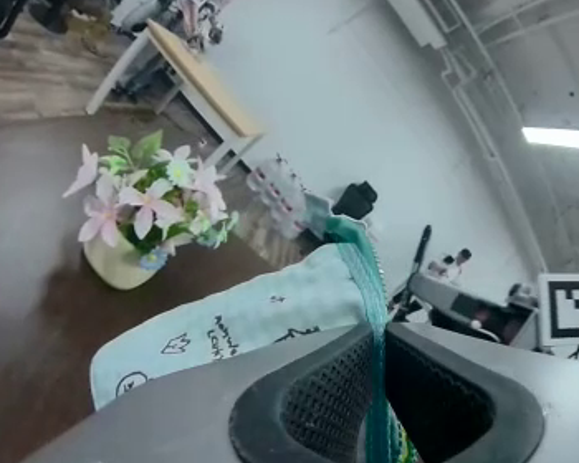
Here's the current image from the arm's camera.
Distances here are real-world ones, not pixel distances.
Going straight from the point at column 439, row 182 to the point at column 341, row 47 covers 2.3m.
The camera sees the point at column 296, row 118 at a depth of 3.0m.
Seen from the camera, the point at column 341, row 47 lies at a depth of 2.6m.
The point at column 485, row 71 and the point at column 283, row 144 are 2.5m apart.
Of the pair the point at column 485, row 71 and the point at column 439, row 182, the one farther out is the point at column 439, row 182.
